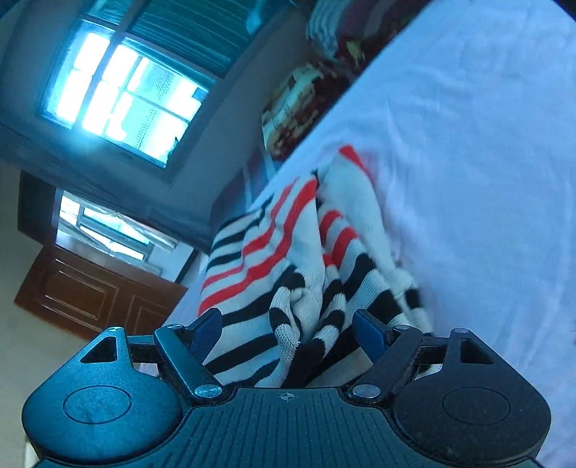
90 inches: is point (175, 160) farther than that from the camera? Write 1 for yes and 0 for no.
0
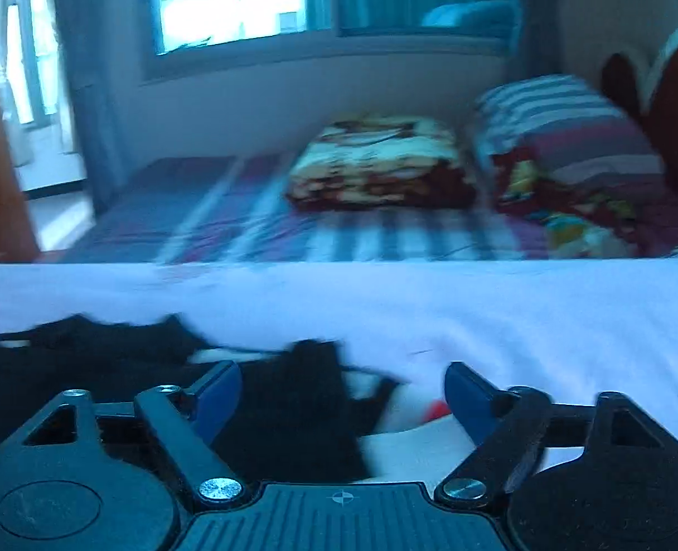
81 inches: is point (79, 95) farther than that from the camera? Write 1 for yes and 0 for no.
0
